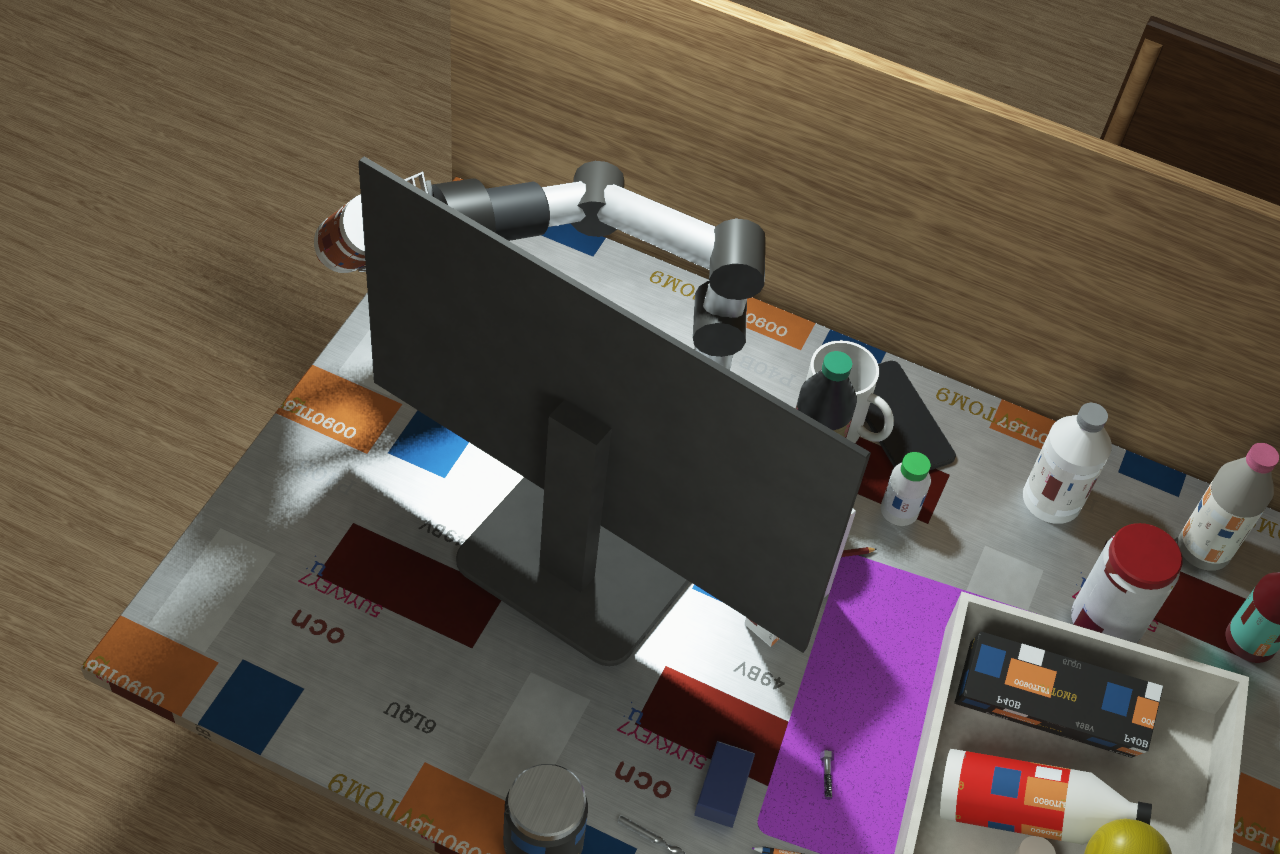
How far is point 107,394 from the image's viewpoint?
121.31 inches

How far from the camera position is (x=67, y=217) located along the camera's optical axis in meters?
3.315

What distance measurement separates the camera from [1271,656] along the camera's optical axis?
1866 millimetres

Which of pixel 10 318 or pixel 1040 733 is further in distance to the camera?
pixel 10 318

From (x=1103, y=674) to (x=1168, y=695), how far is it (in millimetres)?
123

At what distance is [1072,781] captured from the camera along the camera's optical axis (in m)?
1.662

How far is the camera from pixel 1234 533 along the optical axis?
6.146 feet

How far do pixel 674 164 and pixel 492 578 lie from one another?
1.752 ft

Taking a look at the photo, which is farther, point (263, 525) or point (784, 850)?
point (263, 525)

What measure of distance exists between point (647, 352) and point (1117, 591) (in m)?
0.589

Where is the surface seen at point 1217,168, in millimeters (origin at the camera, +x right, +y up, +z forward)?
(903, 404, 2724)

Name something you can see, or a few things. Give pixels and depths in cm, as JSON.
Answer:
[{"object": "monitor", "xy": [599, 438], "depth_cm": 163.0}, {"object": "phone", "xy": [907, 420], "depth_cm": 201.4}]

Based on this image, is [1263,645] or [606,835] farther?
[1263,645]

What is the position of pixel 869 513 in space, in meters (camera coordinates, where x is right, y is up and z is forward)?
(0.256, -0.097, 1.944)

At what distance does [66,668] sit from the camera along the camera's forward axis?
2.764 metres

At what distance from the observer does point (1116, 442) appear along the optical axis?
2.038 meters

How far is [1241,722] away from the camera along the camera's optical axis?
5.706ft

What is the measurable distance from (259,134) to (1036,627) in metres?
2.199
